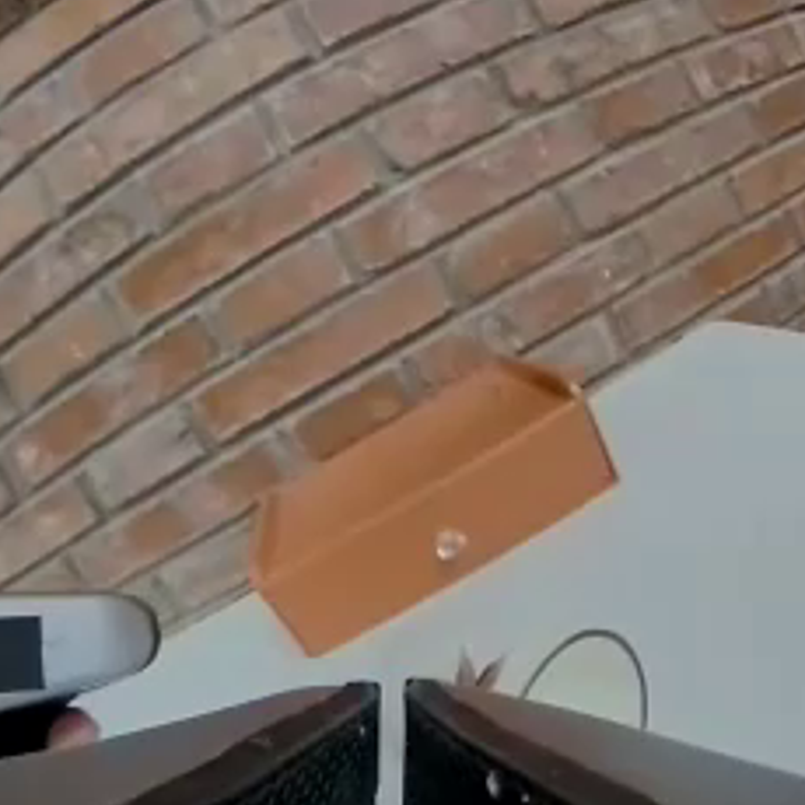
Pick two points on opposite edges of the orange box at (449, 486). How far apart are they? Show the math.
Physical span: about 23.9 cm
Edges: (264, 597), (586, 405)
Apparent span = sqrt((586 - 264)^2 + (597 - 405)^2) = 375 px
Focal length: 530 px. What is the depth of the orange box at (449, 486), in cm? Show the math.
Depth = focal length * physical span / apparent span = 530 * 23.9 / 375 = 33.8 cm
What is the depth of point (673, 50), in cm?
39.7
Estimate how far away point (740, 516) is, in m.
0.25
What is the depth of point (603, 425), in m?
0.41
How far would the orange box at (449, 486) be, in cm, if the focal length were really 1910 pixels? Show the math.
Depth = focal length * physical span / apparent span = 1910 * 23.9 / 375 = 121.7 cm
